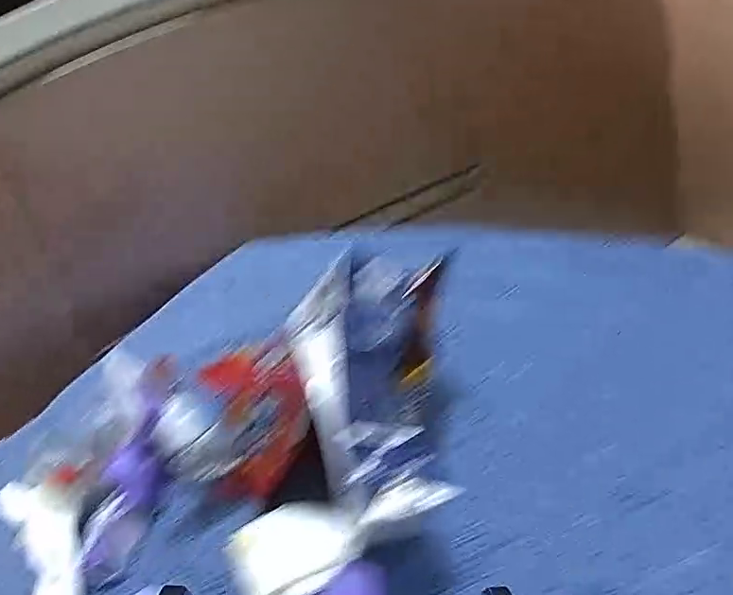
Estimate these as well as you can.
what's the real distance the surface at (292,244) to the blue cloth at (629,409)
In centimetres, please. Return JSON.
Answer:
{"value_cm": 38.3}
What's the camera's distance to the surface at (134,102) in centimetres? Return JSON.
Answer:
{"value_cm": 54.0}
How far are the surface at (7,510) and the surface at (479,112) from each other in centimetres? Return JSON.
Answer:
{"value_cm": 73.5}
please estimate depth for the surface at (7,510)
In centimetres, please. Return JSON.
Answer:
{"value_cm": 29.0}
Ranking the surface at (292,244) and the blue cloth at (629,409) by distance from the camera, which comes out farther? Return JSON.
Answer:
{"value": "surface at (292,244)"}
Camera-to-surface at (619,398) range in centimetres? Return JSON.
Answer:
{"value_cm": 28.4}
